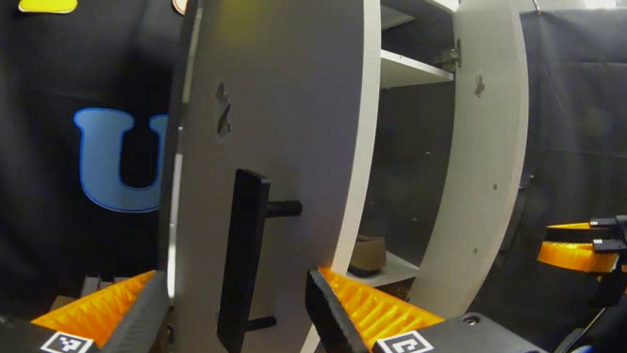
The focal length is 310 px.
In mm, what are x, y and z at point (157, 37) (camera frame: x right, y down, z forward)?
(-426, -443, 679)

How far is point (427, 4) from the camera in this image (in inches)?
19.26

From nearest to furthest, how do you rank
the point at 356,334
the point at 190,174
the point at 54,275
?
1. the point at 356,334
2. the point at 190,174
3. the point at 54,275

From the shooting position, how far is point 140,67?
67.2 cm

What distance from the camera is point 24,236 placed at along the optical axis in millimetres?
556

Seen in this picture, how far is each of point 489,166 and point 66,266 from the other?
3.581 ft

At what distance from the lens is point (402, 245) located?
64.7 centimetres

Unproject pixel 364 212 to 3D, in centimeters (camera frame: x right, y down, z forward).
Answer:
(13.8, 11.1, 79.6)

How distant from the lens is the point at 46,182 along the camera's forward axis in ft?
1.913

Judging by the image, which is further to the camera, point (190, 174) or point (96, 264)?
point (96, 264)

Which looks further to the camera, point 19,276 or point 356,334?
point 19,276

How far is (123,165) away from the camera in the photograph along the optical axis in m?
0.711

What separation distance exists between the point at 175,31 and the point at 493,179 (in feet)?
2.907

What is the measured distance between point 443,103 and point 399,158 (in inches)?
7.18

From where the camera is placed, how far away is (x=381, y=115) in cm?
75.3

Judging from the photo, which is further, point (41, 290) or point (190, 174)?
point (41, 290)

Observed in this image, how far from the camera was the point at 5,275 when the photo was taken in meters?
0.512

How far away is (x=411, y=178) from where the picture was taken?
64.3cm

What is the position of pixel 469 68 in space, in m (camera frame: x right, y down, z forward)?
(0.306, -0.208, 0.483)

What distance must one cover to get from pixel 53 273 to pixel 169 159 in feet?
2.472

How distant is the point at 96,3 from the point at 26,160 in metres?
0.555

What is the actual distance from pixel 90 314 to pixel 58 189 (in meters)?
0.795

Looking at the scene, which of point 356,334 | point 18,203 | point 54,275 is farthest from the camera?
point 54,275
